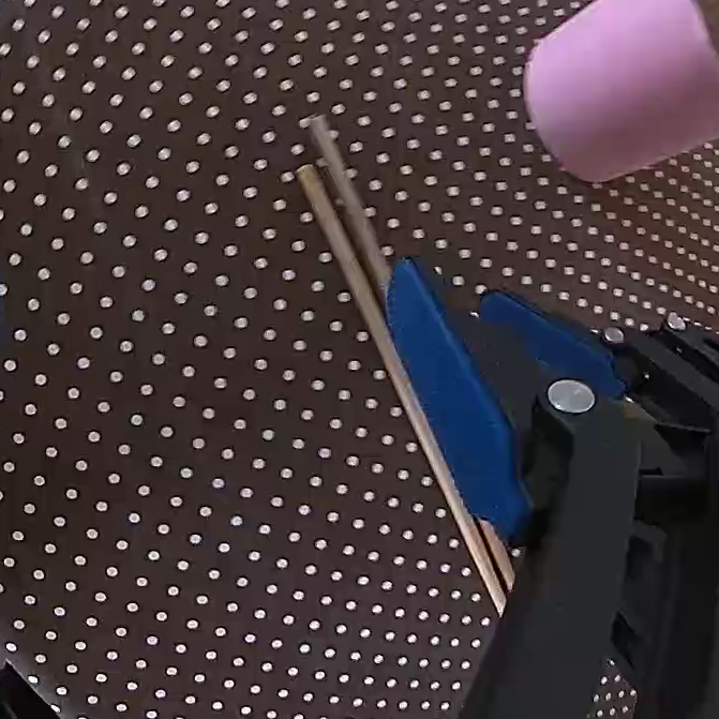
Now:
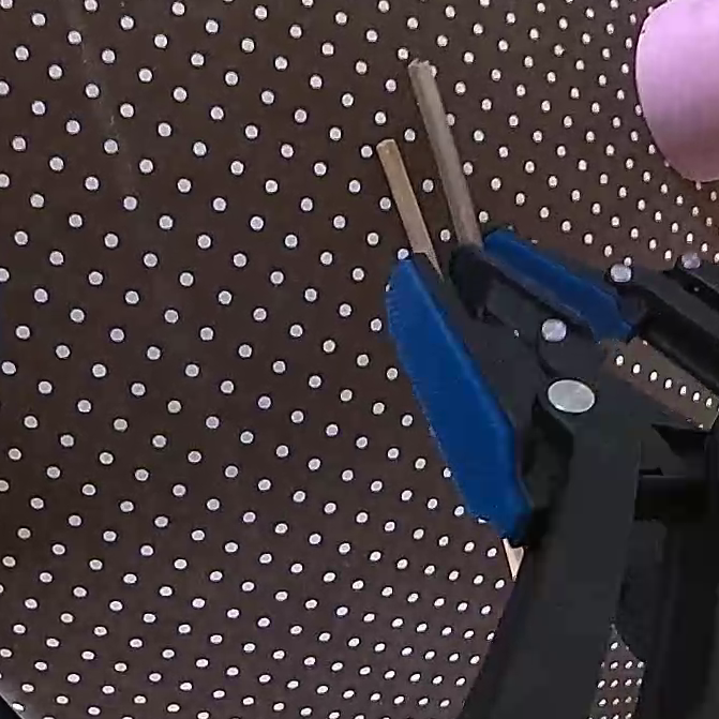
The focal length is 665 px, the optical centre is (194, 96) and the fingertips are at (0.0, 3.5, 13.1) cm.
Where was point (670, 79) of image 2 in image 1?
[552, 96]
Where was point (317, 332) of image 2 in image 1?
[259, 324]
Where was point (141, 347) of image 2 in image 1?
[116, 343]
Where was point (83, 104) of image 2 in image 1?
[58, 150]
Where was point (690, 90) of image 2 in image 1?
[569, 103]
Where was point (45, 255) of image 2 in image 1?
[34, 272]
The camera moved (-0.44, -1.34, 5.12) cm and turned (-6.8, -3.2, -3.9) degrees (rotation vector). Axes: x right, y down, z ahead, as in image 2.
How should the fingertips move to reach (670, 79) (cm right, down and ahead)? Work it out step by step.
In image 1: (552, 96)
Lens distortion: too large to triangulate
Estimated depth ≈ 20.6 cm
Right of the camera ≈ 18.2 cm
Down from the camera ≈ -0.6 cm
From the fingertips = (right, down, depth) − fingertips = (18.2, -0.6, 20.6) − (0.0, 3.5, 13.1) = (18.2, -4.1, 7.5) cm
Would closing now pinch that exact spot? no
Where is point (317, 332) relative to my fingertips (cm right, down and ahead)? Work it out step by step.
In image 1: (259, 324)
Lens distortion: noticeable, but triangulation still works here
Corrected for the turn = (259, 324) rotated by (6.8, 3.2, 3.9) degrees = (281, 245)
Disparity in y = 245 − 332 = -87 px
Pixels from centre = 245 − 96 = 149 px
Depth = (focal length × move down − pixels from centre × move ahead) ÷ disparity = (665 × (-1.34) − 149 × 5.12) ÷ (-87) = (-891.1 − 762.88) ÷ (-87) = -1653.98 ÷ (-87) = 19.0 cm
Right of the camera ≈ 3.7 cm
Down from the camera ≈ 7.2 cm
From the fingertips = (right, down, depth) − fingertips = (3.7, 7.2, 19.0) − (0.0, 3.5, 13.1) = (3.7, 3.7, 5.9) cm
Would closing now pinch that exact spot? no
